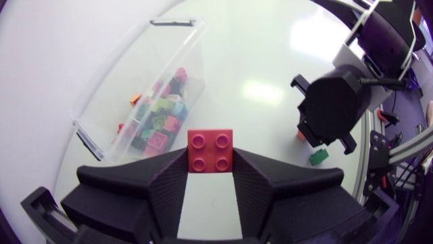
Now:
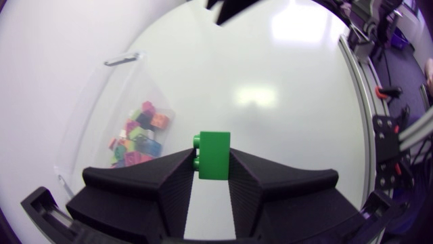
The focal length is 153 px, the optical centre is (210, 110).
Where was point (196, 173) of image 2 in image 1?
hidden
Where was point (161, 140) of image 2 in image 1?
[188, 107]
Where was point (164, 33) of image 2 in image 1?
[199, 11]
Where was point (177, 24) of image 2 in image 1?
[214, 6]
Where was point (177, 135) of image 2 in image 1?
[205, 104]
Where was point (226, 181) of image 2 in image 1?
hidden
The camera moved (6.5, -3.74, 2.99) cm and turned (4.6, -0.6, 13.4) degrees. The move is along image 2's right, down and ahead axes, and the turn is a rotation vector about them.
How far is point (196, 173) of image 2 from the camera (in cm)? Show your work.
Same point in image 1: hidden, so can't triangulate
Depth ≈ 28.1 cm
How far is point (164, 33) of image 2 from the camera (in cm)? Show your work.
Same point in image 1: (199, 11)
Lens distortion: too large to triangulate
Depth ≈ 59.7 cm
